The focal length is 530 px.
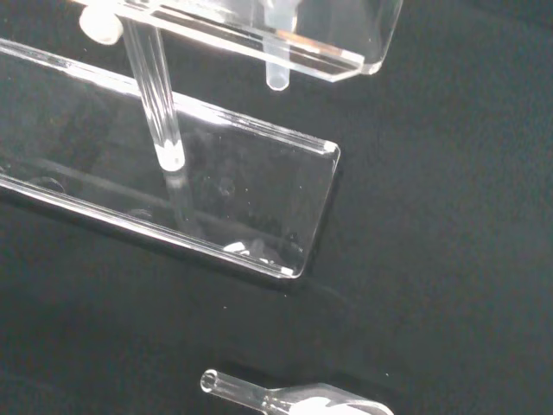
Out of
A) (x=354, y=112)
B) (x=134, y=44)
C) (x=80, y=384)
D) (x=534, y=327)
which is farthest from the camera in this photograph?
(x=354, y=112)

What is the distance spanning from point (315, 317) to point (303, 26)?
191 millimetres

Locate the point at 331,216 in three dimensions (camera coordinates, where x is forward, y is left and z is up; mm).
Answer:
(332, -33, -5)

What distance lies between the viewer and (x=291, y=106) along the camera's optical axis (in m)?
0.363

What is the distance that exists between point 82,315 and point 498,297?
243 millimetres

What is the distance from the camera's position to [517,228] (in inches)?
13.36

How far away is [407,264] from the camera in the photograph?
324 millimetres

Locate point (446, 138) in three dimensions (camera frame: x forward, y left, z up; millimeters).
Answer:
(362, -114, 48)

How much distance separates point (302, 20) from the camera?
0.157 m

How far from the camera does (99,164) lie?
333mm

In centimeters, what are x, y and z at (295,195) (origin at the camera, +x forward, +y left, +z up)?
(33.5, -1.1, 0.8)

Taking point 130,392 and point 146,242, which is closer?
point 130,392

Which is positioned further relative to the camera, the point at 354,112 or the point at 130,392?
the point at 354,112

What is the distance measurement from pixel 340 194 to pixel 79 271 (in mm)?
165

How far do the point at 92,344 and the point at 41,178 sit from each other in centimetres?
10.9

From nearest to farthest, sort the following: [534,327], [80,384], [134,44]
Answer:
1. [134,44]
2. [80,384]
3. [534,327]

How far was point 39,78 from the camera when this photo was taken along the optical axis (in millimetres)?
356

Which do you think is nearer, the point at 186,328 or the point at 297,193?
the point at 186,328

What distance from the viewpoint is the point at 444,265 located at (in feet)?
1.067

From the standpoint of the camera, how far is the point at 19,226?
314mm

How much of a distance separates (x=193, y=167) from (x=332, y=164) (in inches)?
3.55

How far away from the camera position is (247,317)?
0.994 feet

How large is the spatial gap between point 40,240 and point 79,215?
0.026 meters
